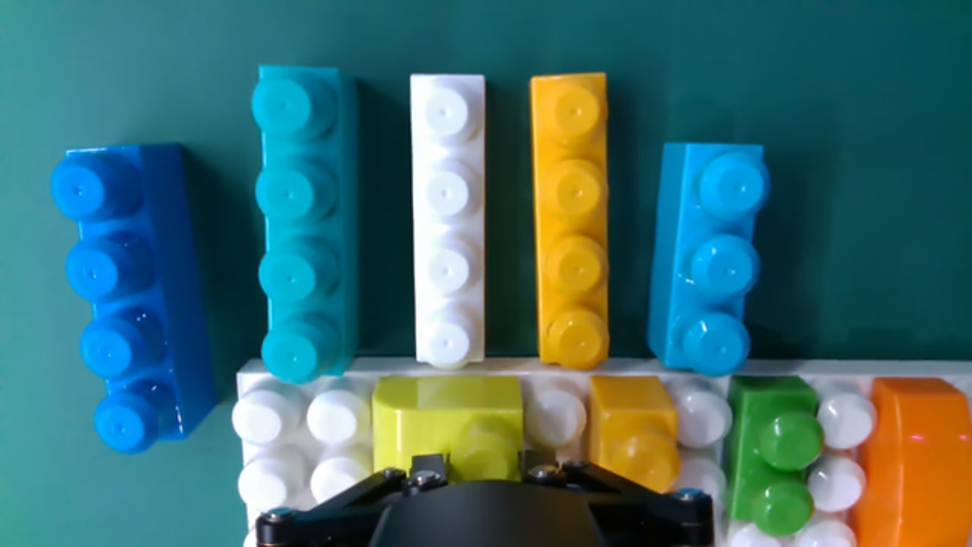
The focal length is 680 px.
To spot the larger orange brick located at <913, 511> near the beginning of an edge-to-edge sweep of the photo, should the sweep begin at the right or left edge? Right
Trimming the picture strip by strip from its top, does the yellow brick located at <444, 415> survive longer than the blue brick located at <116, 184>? Yes
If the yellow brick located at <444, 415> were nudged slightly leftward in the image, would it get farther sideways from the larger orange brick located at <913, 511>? Yes
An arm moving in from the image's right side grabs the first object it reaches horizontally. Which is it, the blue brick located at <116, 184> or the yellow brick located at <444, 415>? The yellow brick
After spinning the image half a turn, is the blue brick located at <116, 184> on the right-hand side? Yes
